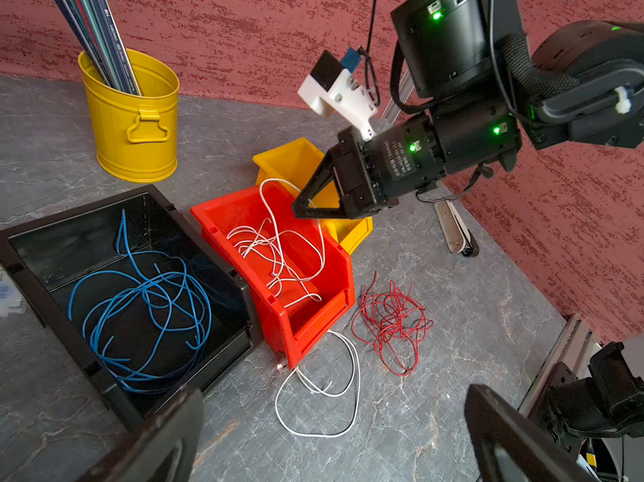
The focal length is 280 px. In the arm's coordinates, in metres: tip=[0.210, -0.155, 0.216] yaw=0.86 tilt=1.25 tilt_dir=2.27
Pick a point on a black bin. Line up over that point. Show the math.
Black bin: at (71, 220)
Spot straight below the gripper: (231, 468)
Offset right in the image ≈ -0.176 m
Offset up in the image ≈ 0.140 m
Image right, in the arm's axes = (cos(yaw), sin(yaw)) = (cos(0.86), sin(0.86)) = (0.652, 0.758)
Image up, in the arm's axes = (-sin(yaw), cos(yaw)) = (-0.758, 0.652)
Move = offset right × image right + offset up × image up = -0.176 × (0.652, 0.758) + 0.140 × (-0.758, 0.652) = (-0.221, -0.042) m
Goal = tip + move = (0.210, -0.155) + (-0.221, -0.042) = (-0.011, -0.197) m
Length of the move = √((-0.221)² + (-0.042)²) = 0.225 m
Lined up before moving (within 0.02 m)? 0.225 ≥ 0.02, so no
